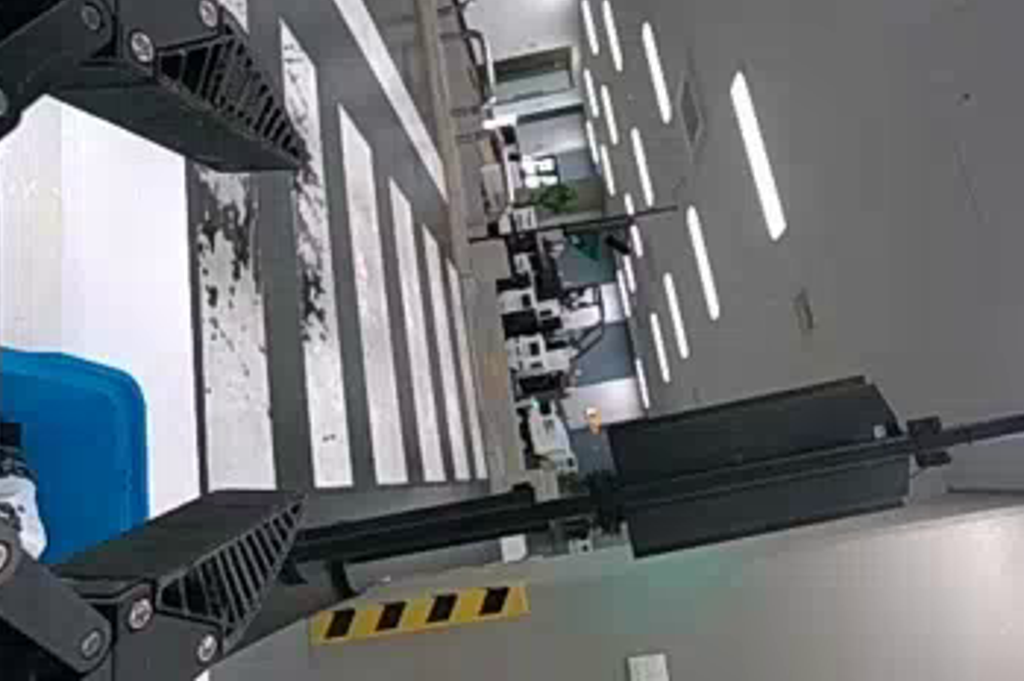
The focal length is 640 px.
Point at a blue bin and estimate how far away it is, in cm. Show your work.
Pixel: (71, 444)
Opposite edges: (28, 456), (145, 419)
Size in the image = √((145 - 28)² + (456 - 419)²) = 123 px
Real size ≈ 7.5 cm
Depth = focal length · real size / size in the image = 640 · 7.5 / 123 = 39.0 cm
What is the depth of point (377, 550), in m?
1.61
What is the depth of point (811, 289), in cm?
420.7
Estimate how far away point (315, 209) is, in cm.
312.1
